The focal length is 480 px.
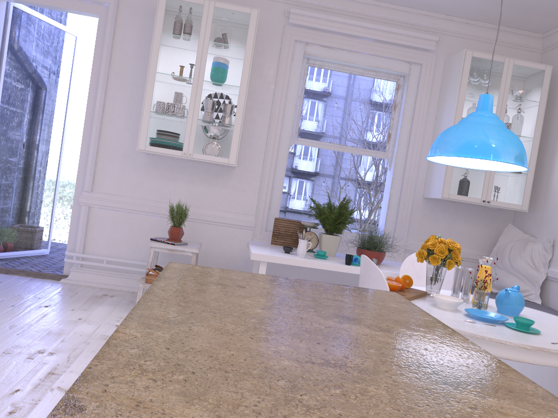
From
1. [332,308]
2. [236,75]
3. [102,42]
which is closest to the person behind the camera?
[332,308]

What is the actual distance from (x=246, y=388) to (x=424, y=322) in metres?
0.61

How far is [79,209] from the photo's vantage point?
4.35 m

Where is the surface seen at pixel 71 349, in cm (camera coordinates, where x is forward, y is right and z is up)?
(279, -120, -81)

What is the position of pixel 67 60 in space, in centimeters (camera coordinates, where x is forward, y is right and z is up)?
(511, -224, 157)

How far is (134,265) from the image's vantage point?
437 cm

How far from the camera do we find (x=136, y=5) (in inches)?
168

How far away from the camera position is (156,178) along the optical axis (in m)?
4.35

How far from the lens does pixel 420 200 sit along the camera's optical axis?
461 centimetres

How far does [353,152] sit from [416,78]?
0.91 metres

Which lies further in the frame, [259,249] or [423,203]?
[423,203]

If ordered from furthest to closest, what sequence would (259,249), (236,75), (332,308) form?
(236,75), (259,249), (332,308)

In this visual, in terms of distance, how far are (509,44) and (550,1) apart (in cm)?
71

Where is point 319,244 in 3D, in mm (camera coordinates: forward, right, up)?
(4037, 339, -298)

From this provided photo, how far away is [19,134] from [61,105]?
2.02 feet

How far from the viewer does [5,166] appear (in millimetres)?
4605

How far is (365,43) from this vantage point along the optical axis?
4.47 meters

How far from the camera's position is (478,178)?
424cm

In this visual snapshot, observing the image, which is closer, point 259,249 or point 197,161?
point 259,249

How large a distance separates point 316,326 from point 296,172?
6.99 metres

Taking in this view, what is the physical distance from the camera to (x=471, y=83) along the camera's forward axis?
419 centimetres

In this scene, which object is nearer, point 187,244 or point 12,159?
point 187,244

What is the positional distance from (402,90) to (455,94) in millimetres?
589
